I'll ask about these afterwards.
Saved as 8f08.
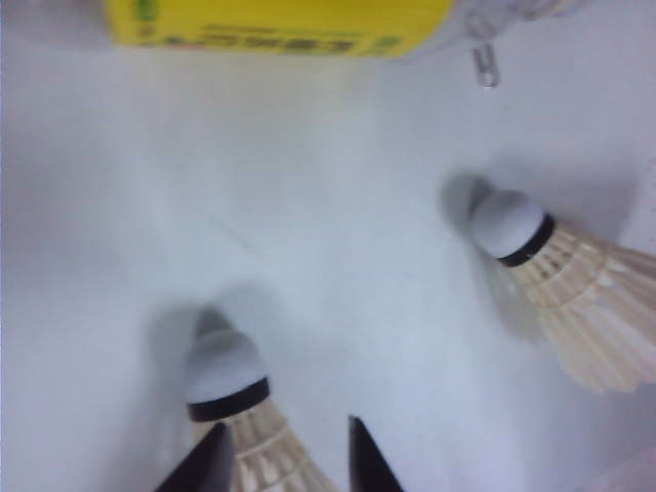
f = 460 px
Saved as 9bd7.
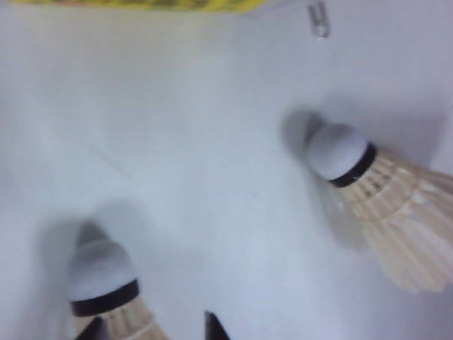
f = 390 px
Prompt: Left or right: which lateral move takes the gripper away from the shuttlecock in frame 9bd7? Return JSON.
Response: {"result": "left"}

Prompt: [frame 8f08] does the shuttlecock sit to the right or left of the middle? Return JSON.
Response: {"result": "right"}

